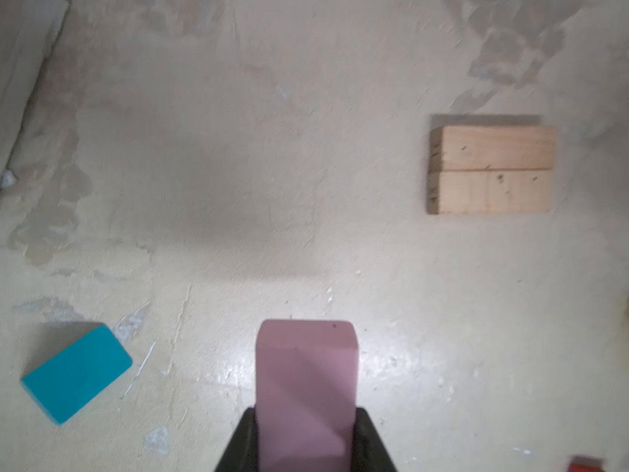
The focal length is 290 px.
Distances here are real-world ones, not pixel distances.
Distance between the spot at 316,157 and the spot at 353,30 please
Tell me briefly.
The distance is about 0.074 m.
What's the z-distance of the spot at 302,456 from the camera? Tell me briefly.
Roughly 0.085 m.
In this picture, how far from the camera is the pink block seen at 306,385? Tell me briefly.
0.084 m from the camera.
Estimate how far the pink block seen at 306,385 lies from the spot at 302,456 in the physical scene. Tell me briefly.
roughly 0.020 m
